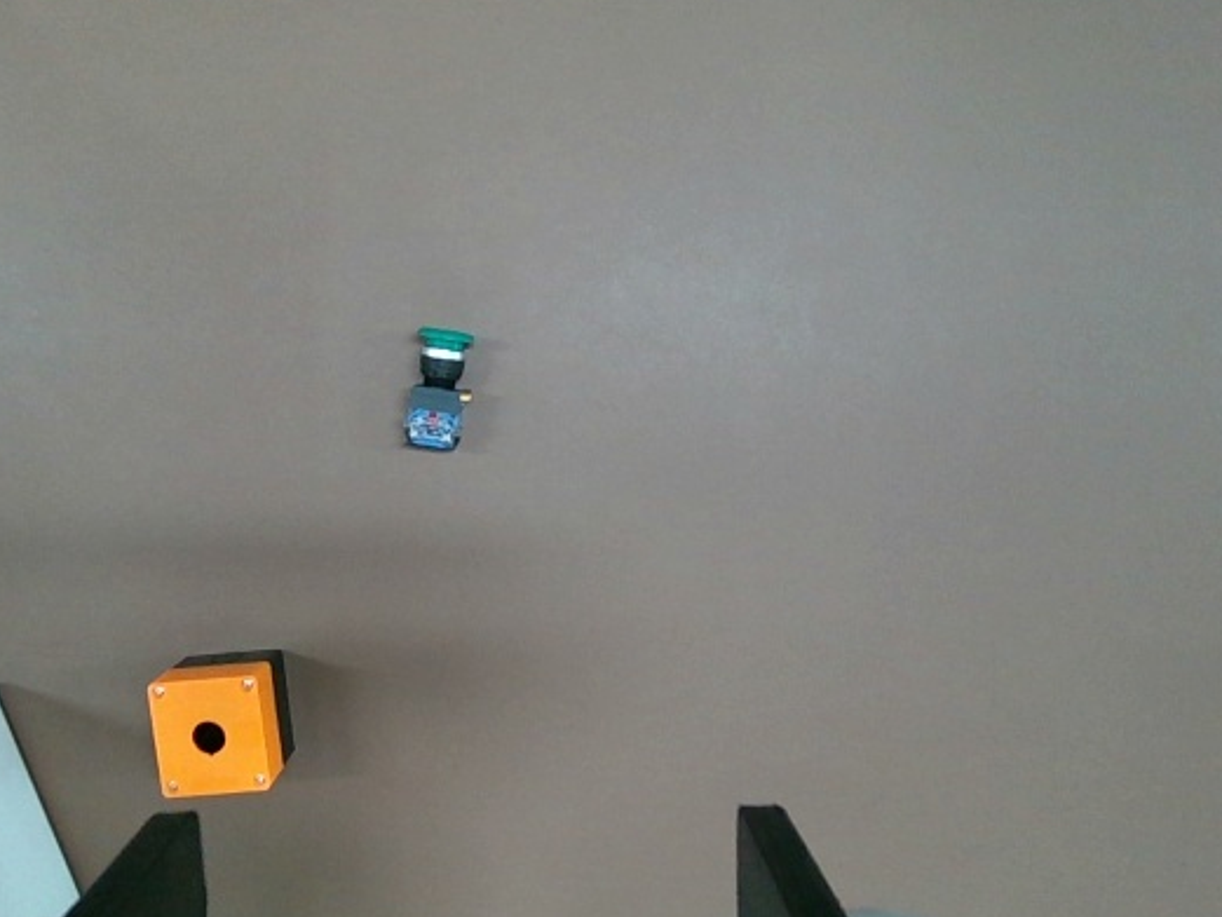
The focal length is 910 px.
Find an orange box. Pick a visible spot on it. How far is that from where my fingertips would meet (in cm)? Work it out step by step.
Where the fingertips would meet: pixel (470, 824), depth ≈ 16.4 cm
Orange box: pixel (221, 711), depth ≈ 58.1 cm
Ahead = object depth - fingertip depth = 58.1 - 16.4 = 41.7 cm
Right of the fingertips ≈ -18.8 cm
Down from the fingertips ≈ 8.0 cm
Distance = √(ahead² + right² + down²) = √(41.7² + (-18.8)² + 8.0²) = 46.4 cm
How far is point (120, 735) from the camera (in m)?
0.647
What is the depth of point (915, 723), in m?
0.640
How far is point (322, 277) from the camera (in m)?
0.610
